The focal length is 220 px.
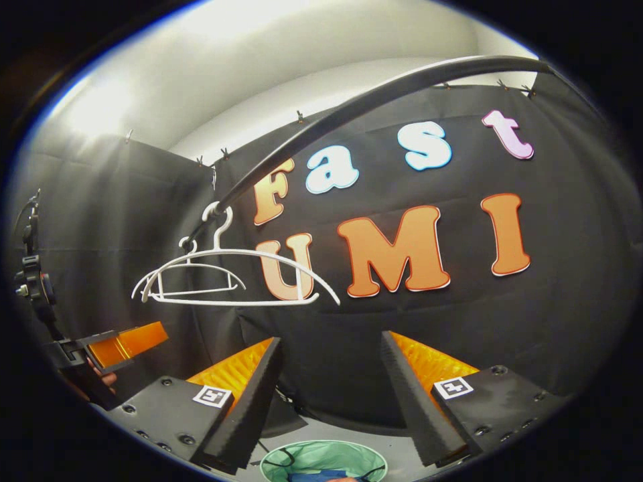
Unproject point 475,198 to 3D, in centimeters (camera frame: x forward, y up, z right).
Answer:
(56.4, 16.3, 50.8)

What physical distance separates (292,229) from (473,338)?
866 mm

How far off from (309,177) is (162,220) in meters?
0.76

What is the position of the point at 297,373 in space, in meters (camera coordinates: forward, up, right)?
(0.934, -0.803, -0.129)

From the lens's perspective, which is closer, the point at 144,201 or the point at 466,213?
the point at 466,213

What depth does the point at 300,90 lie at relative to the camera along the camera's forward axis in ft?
4.43

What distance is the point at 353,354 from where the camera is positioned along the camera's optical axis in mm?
798

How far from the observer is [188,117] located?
5.025 ft

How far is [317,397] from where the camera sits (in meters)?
0.88

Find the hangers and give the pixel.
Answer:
[228, 281]

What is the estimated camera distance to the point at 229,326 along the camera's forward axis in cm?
103.4

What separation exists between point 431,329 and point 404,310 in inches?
5.28

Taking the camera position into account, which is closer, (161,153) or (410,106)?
(410,106)

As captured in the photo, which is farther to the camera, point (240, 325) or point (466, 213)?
point (240, 325)

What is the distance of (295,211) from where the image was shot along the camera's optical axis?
885 mm

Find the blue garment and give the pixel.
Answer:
(317, 479)

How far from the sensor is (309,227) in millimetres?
848

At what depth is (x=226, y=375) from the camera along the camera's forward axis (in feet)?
0.29

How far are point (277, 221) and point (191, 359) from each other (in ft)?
2.94
